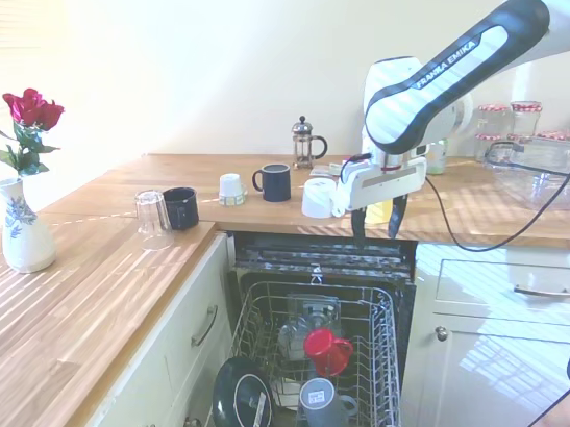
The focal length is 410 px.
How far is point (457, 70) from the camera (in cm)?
51.6
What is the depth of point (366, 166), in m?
0.747
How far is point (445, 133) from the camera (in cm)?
63.1
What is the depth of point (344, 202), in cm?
74.5
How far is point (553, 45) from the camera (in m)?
0.469
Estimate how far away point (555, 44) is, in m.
0.468
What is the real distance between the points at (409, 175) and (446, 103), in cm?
26.9
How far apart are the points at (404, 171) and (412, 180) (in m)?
0.030
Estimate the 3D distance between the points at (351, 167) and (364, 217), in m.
0.107
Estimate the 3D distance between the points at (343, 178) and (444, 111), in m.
0.196
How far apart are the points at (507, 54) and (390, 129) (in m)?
0.163
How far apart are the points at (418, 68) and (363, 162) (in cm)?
17.7
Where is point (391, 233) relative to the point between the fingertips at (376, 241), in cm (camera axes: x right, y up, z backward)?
3.5, 1.4, -1.5
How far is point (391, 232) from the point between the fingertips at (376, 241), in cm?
4.1
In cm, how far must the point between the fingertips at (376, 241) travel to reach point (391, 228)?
4.3
